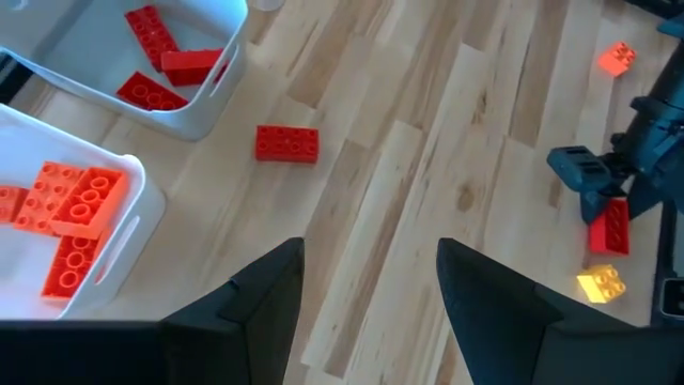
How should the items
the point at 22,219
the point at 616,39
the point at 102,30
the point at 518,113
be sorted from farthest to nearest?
the point at 616,39 > the point at 518,113 > the point at 102,30 > the point at 22,219

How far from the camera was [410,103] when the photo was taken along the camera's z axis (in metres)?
0.41

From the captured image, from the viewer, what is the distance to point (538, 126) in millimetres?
430

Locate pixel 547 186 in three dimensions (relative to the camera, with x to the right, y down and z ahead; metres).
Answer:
(0.243, -0.011, 0.412)

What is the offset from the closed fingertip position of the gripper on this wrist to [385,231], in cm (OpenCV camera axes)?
(3.3, 1.9, 25.7)

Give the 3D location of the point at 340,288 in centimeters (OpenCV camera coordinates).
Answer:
(-0.4, 9.2, 34.5)

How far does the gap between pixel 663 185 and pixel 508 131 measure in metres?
0.16

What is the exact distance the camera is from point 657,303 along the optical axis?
0.40 metres

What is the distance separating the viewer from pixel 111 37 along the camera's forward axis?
1.186 ft

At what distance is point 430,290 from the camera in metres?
0.36

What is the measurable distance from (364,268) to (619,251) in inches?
11.51

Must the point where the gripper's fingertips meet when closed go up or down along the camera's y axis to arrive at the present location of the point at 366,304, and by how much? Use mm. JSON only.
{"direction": "down", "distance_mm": 89}

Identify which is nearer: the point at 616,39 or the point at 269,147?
the point at 269,147

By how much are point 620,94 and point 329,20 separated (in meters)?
0.40

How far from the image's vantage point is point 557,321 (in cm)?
6.0

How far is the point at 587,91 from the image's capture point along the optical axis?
456 mm

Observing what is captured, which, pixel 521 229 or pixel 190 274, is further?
pixel 521 229

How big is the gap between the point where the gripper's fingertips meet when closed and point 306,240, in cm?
24.8

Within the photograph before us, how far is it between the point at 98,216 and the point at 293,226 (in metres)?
0.17

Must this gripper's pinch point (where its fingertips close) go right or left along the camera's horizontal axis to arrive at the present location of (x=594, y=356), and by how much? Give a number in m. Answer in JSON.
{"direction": "right", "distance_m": 0.027}

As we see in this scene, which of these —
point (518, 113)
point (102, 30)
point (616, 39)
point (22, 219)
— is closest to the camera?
point (22, 219)

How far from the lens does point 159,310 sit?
31.4cm

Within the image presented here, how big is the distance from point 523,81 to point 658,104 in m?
0.15

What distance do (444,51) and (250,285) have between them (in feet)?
1.44

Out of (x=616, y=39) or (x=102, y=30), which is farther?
(x=616, y=39)

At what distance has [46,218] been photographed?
292 mm

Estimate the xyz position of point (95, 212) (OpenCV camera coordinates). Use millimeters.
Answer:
(-213, 14, 293)
